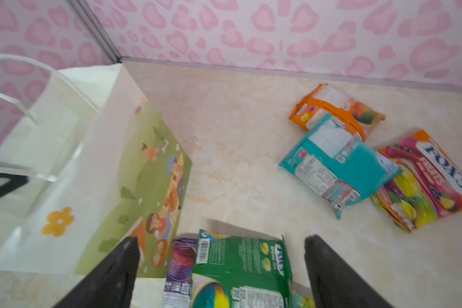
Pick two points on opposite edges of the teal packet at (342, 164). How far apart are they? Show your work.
Physical size ≈ 12.2 cm
Edge pixels: (316, 193), (363, 142)
Apparent size = √((363 - 316)² + (193 - 142)²) = 69 px
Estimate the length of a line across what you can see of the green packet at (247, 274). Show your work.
Physical size ≈ 14.7 cm
Edge pixels: (193, 270), (291, 279)
Apparent size = √((291 - 193)² + (279 - 270)²) = 98 px
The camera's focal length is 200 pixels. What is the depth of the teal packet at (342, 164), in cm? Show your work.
Distance = focal length · physical size / apparent size = 200 · 12.2 / 69 = 35.4 cm
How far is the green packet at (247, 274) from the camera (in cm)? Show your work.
Distance = focal length · physical size / apparent size = 200 · 14.7 / 98 = 30.0 cm
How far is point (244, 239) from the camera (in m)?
0.342
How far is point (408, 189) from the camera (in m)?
0.334
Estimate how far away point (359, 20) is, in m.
0.420
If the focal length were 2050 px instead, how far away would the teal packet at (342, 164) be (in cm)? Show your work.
Distance = focal length · physical size / apparent size = 2050 · 12.2 / 69 = 362.5 cm
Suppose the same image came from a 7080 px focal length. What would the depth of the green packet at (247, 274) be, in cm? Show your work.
Distance = focal length · physical size / apparent size = 7080 · 14.7 / 98 = 1062.0 cm
